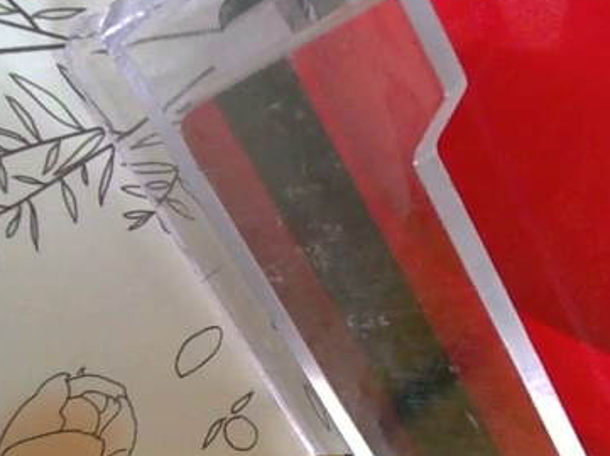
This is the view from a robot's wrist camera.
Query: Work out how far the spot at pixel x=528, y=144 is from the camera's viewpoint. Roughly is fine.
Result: I'd say 66 mm.
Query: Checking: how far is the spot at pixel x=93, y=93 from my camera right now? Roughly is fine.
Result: Looks like 88 mm.
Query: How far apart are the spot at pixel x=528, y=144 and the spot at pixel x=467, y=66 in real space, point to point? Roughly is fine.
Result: About 10 mm apart.
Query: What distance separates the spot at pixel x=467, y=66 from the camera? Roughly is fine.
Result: It's 65 mm away.
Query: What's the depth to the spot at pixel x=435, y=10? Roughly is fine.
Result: That's 65 mm.
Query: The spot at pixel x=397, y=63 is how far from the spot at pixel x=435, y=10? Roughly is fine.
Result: 6 mm
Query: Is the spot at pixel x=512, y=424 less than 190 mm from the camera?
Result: yep
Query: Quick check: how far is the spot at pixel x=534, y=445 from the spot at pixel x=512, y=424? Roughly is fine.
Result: Roughly 4 mm.
